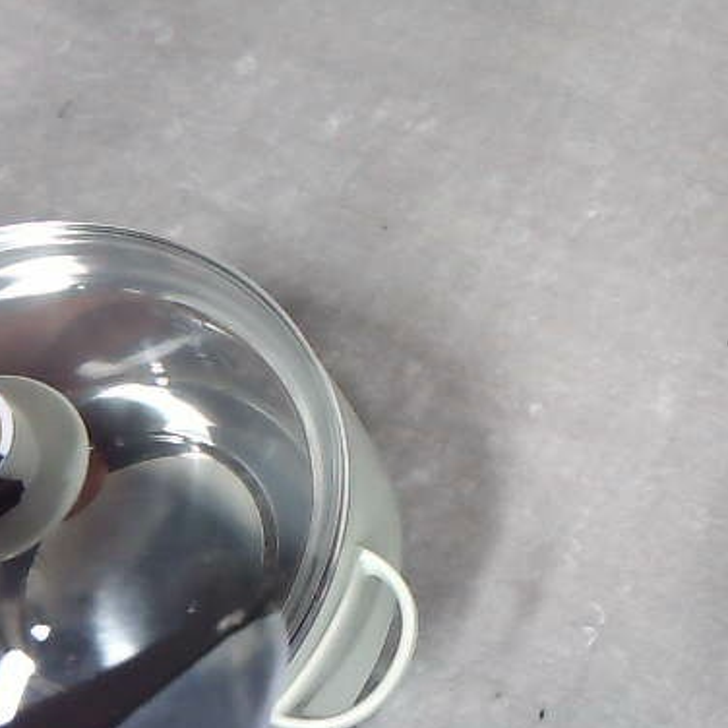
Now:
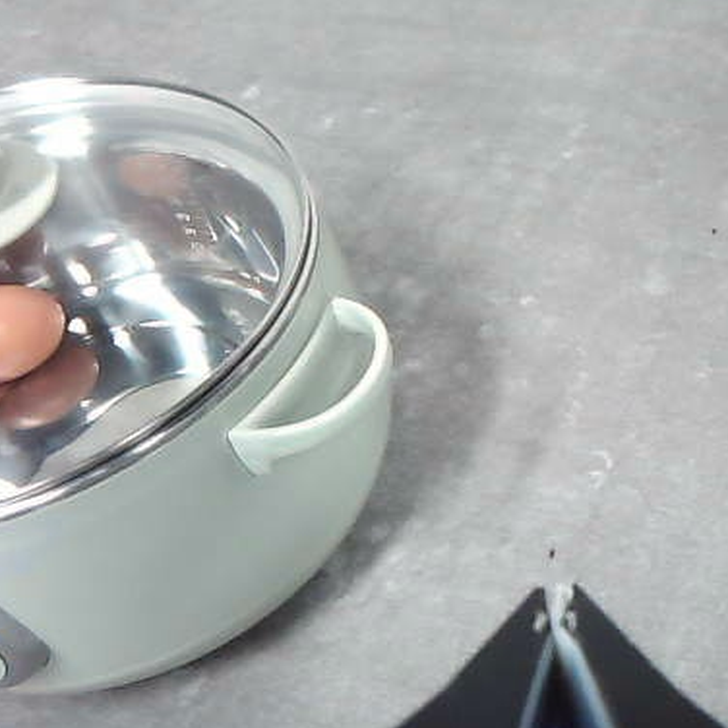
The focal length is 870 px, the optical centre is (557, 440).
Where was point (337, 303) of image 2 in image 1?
[364, 556]
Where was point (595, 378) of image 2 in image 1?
[596, 516]
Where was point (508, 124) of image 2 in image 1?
[528, 160]
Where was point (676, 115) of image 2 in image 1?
[708, 174]
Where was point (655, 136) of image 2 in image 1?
[683, 202]
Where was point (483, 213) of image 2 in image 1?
[496, 285]
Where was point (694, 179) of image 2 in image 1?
[717, 269]
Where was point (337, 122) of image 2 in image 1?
[342, 127]
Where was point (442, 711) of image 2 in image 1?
on the gripper
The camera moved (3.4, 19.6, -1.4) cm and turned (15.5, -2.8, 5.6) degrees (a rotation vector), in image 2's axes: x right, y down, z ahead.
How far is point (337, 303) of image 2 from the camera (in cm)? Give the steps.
In image 1: (364, 556)
Lens distortion: small
Corrected for the turn = (364, 556) rotated by (-15.5, 2.8, -5.6) degrees = (420, 826)
Disparity in y = 826 - 303 = 523 px
Pixels from centre = 826 - 440 = 386 px
Depth = (focal length * move down - pixels from centre * move ahead) / disparity = (870 * 19.6 - 386 * (-1.4)) / 523 = (17052 - (-540.4)) / 523 = 17592.4 / 523 = 33.6 cm
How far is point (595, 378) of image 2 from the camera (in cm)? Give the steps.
In image 1: (596, 516)
Lens distortion: small
Corrected for the turn = (596, 516) rotated by (-15.5, 2.8, -5.6) degrees = (663, 759)
Disparity in y = 759 - 378 = 381 px
Pixels from centre = 759 - 440 = 319 px
Depth = (focal length * move down - pixels from centre * move ahead) / disparity = (870 * 19.6 - 319 * (-1.4)) / 381 = (17052 - (-446.6)) / 381 = 17498.6 / 381 = 45.9 cm
